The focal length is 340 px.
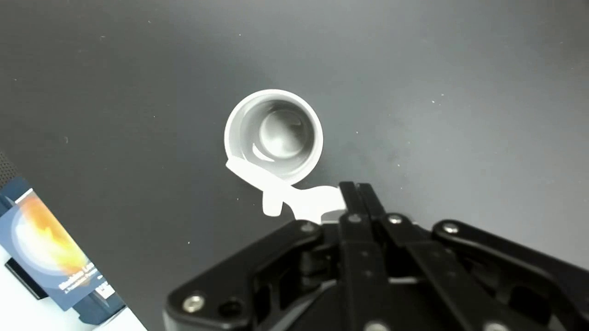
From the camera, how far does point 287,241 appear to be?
11.2cm

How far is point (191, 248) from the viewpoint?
17.61 inches

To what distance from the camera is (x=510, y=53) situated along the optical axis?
0.388m

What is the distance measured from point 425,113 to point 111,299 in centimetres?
79.4

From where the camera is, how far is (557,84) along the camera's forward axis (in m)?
0.390

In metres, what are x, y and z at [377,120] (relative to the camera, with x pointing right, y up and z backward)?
(0.098, 0.057, -0.408)

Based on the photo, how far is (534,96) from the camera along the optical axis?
0.394 m

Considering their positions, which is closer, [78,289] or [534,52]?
[534,52]

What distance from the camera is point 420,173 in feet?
1.361

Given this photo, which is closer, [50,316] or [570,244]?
[570,244]

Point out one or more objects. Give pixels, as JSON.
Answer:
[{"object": "white spoon", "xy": [294, 197]}]

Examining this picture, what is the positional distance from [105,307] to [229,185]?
1.938 feet

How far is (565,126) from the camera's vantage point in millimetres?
397

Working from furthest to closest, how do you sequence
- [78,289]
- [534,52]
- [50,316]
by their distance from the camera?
[50,316] > [78,289] > [534,52]

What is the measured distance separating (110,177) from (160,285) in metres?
0.160

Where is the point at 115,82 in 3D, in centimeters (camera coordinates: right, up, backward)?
(-22.3, 10.5, -41.8)

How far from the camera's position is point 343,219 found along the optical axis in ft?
0.424

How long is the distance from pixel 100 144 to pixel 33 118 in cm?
9.1
